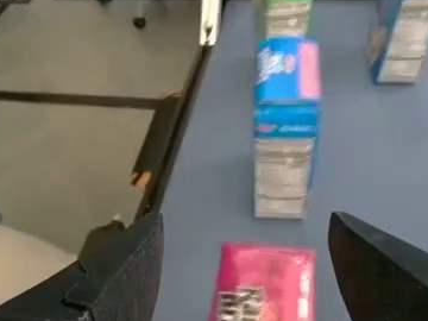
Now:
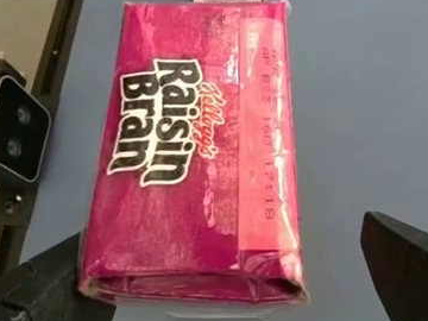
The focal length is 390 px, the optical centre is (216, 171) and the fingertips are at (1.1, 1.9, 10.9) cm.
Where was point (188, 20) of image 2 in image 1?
[259, 262]
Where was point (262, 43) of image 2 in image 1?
[299, 281]
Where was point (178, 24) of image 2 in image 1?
[254, 264]
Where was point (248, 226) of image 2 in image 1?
out of view
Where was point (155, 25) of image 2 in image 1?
[240, 263]
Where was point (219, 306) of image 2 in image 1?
out of view
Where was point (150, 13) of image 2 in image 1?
[238, 255]
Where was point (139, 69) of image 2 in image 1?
[230, 290]
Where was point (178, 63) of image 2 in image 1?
[251, 290]
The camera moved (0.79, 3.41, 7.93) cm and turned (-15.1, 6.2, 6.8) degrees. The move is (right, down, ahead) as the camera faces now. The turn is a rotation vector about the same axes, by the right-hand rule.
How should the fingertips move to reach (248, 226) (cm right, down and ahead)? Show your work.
In image 1: out of view, so can't triangulate
Depth ≈ 7.6 cm
Right of the camera = (x − centre x) × depth ÷ focal length = (248 − 216) × 7.6 ÷ 390 = 0.6 cm
Down from the camera = (y − centre y) × depth ÷ focal length = (226 − 171) × 7.6 ÷ 390 = 1.1 cm
Offset = (right, down, depth) − fingertips = (0.6, 1.1, 7.6) − (1.1, 1.9, 10.9) = (-0.5, -0.8, -3.3) cm
Between the fingers? no
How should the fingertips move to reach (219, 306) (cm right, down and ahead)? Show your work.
In image 1: out of view, so can't triangulate
Depth ≈ 9.2 cm
Right of the camera = (x − centre x) × depth ÷ focal length = (219 − 216) × 9.2 ÷ 390 = 0.1 cm
Down from the camera = (y − centre y) × depth ÷ focal length = (306 − 171) × 9.2 ÷ 390 = 3.2 cm
Offset = (right, down, depth) − fingertips = (0.1, 3.2, 9.2) − (1.1, 1.9, 10.9) = (-1.0, 1.3, -1.7) cm
Between the fingers? yes
